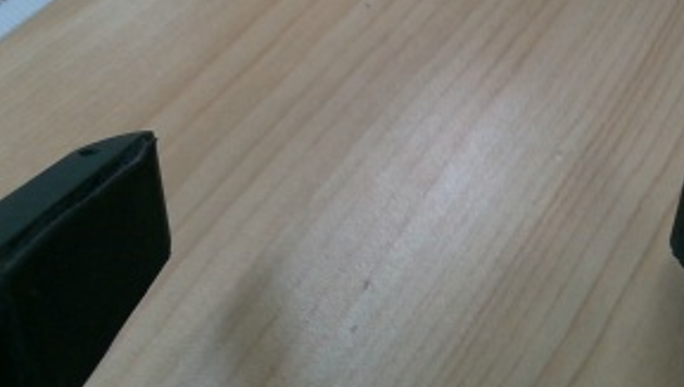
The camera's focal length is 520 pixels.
larger camera distance the surface at (440, 103) or the surface at (352, 340)	the surface at (440, 103)
direct distance the surface at (352, 340)–the surface at (79, 134)	10 centimetres
more distant of the surface at (79, 134) / the surface at (404, 371)	the surface at (79, 134)
the surface at (345, 176) depth estimate	13 centimetres
measured depth of the surface at (264, 212)	13 centimetres
the surface at (245, 269) depth estimate	12 centimetres
